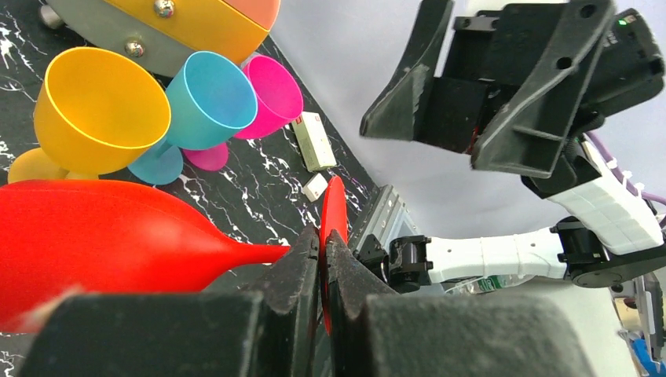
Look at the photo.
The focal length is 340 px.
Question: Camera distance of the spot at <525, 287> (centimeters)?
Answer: About 272.4 centimeters.

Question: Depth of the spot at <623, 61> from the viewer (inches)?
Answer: About 9.3 inches.

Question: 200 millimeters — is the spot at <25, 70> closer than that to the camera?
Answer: No.

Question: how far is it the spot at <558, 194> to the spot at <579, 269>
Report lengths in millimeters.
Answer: About 174 millimeters.

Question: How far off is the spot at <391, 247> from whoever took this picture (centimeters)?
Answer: About 60.1 centimeters.

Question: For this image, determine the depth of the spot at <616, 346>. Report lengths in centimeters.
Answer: About 221.9 centimeters.

